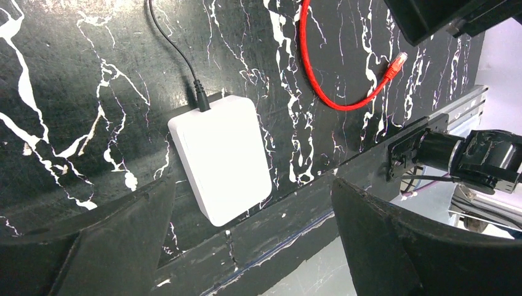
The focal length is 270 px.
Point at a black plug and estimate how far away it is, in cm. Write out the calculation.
Location: (204, 105)
Endpoints: (197, 79), (205, 111)
Span in pixels = √((205 − 197)² + (111 − 79)²) = 33 px
Real span ≈ 2.5 cm
Distance from the camera = focal length × real span ÷ span in pixels = 270 × 2.5 ÷ 33 = 20.5 cm
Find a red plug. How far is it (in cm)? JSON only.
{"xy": [396, 66], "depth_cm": 35.6}
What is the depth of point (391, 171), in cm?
44.1
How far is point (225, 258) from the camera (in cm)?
29.1
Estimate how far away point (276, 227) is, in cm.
32.4
